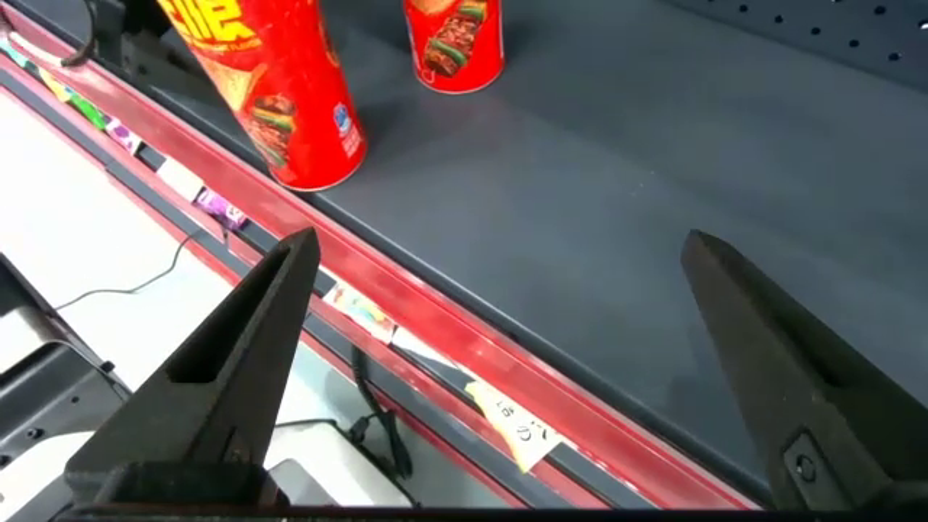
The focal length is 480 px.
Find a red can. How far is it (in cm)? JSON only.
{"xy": [258, 44], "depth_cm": 20.4}
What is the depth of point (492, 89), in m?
0.324
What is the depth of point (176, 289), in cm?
131.6
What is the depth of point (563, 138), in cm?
30.1
